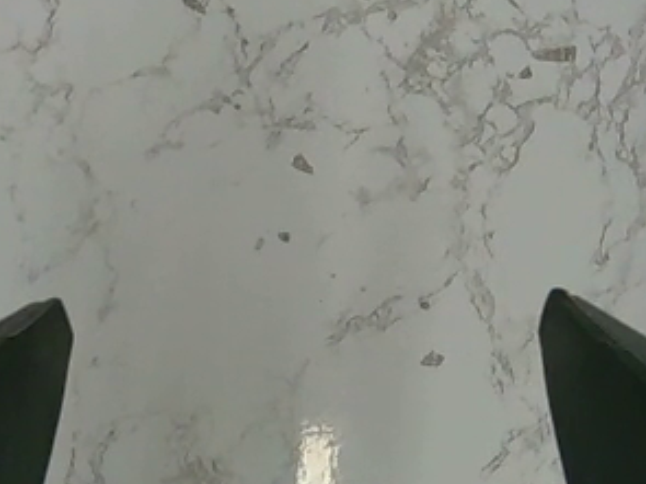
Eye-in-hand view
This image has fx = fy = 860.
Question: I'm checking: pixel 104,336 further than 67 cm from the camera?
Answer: no

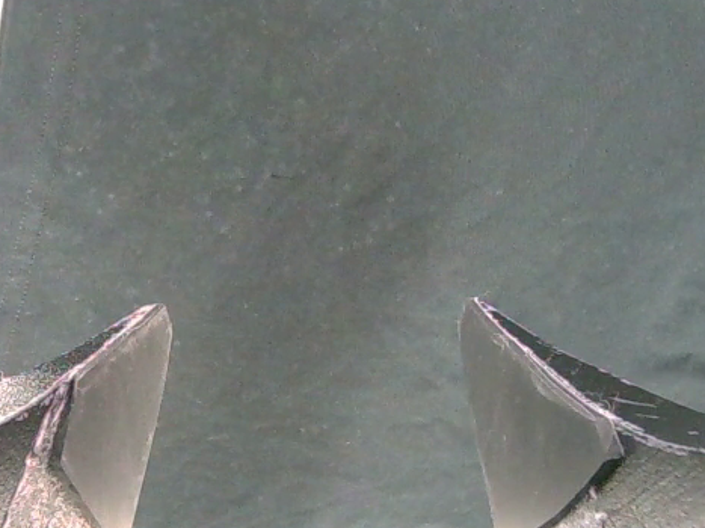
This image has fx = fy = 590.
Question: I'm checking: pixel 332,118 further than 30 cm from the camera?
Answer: no

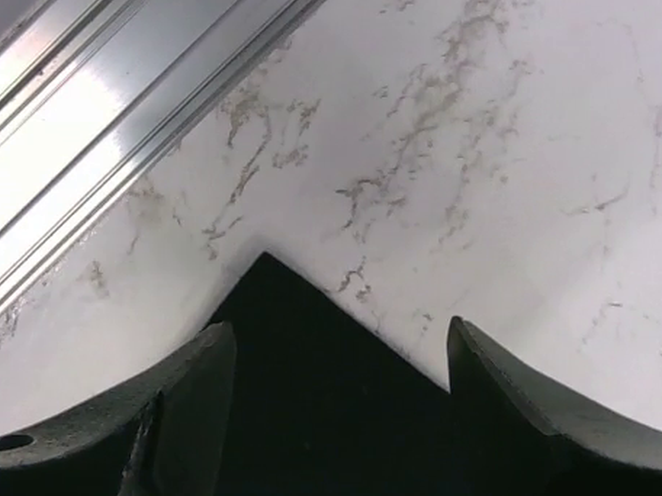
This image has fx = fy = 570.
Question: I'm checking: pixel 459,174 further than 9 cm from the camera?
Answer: yes

